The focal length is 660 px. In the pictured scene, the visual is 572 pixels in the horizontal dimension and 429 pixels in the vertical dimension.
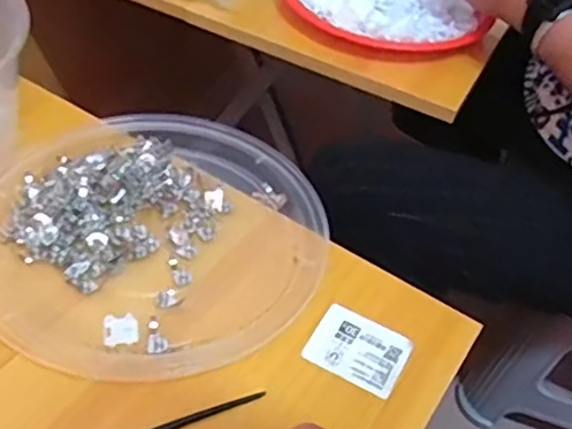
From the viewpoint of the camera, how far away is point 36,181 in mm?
465

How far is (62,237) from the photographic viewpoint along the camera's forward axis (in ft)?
1.419

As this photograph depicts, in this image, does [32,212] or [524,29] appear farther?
[524,29]

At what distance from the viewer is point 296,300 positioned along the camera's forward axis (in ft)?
1.403

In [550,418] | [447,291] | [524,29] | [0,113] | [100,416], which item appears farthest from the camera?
[550,418]

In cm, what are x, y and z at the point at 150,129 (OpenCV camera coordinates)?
(-10.5, -6.6, 51.7)

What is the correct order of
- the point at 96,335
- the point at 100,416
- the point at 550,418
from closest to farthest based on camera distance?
1. the point at 100,416
2. the point at 96,335
3. the point at 550,418

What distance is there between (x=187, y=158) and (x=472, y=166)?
0.263 meters

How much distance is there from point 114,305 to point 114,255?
0.125 feet

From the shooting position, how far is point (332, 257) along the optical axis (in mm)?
453

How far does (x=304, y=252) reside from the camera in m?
0.456

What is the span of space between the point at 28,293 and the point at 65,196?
82 mm

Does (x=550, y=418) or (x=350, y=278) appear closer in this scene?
(x=350, y=278)

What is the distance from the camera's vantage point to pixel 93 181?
1.525 feet

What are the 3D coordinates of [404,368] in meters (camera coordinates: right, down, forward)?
(0.074, 0.096, 0.404)

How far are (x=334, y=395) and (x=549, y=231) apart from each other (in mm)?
295

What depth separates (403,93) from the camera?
61.1 centimetres

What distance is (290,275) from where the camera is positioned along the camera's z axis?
0.442m

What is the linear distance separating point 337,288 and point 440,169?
0.207 m

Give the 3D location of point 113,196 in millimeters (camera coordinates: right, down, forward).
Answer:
(-120, -12, 463)

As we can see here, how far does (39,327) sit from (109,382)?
0.190 feet

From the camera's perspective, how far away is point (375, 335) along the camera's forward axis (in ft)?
1.371

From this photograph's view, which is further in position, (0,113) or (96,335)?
(0,113)
